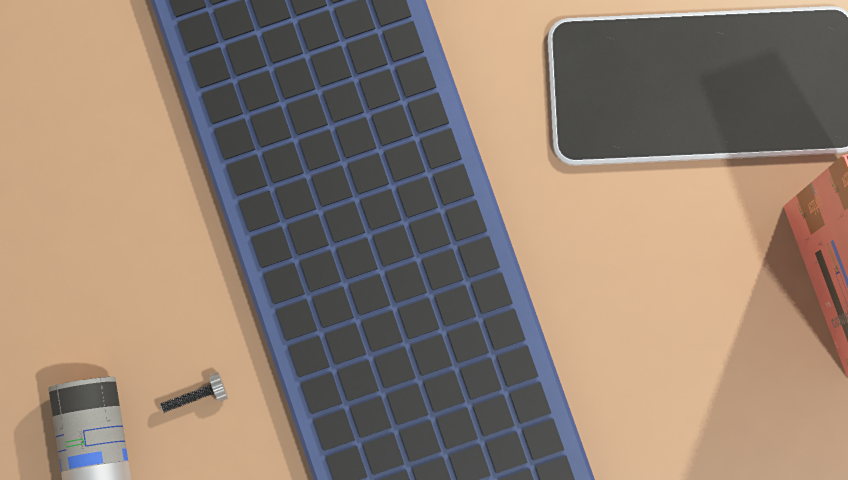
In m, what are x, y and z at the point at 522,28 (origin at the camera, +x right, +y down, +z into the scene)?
(0.050, -0.107, 1.228)

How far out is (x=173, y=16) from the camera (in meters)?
1.22

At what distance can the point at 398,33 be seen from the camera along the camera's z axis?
1.21m

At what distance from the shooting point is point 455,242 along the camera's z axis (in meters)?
1.20

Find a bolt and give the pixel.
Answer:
(198, 394)

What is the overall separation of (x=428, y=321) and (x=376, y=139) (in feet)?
0.31

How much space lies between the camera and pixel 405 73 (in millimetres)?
1208

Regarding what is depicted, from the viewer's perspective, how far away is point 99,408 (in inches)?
46.31

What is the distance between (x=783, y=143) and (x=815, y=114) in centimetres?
2.2

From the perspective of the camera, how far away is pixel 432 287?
1.20m

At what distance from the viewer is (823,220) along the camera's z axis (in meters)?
1.13

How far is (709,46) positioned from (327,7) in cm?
19.2

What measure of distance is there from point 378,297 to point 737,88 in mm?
208

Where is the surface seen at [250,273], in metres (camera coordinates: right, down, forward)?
(-0.086, 0.017, 1.200)

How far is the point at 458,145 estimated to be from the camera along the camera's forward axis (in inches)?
47.52
